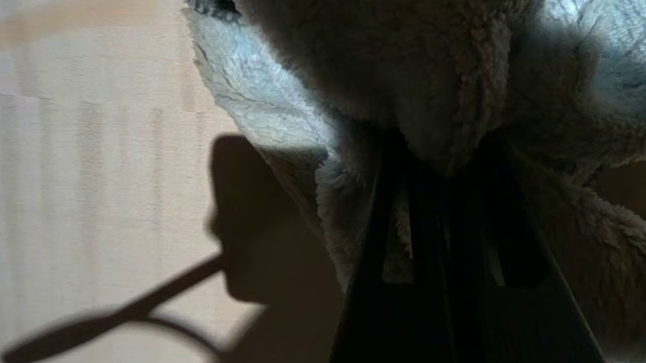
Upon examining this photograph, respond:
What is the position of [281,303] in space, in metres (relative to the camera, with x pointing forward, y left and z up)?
(0.162, 0.012, -0.037)

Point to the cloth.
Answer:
(392, 17)

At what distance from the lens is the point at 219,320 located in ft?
0.549

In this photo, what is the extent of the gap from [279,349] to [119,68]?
0.096 m

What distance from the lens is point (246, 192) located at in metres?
0.147

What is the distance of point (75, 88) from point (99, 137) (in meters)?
0.014

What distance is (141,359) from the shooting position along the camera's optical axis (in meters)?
0.179

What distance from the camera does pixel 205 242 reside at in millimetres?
156

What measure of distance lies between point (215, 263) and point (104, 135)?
1.85 inches

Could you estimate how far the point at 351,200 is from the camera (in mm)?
126

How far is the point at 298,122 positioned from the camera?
130 millimetres

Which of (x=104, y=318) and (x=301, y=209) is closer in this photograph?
(x=301, y=209)

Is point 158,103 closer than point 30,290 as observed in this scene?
Yes

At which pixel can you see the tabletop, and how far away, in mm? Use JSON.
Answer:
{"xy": [43, 175], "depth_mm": 154}

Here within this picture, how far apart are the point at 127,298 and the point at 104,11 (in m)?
0.085

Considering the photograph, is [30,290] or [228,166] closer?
[228,166]

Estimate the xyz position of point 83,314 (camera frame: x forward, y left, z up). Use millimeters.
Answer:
(173, 73, -41)

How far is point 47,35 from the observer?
137mm

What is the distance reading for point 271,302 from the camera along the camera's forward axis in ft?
0.532
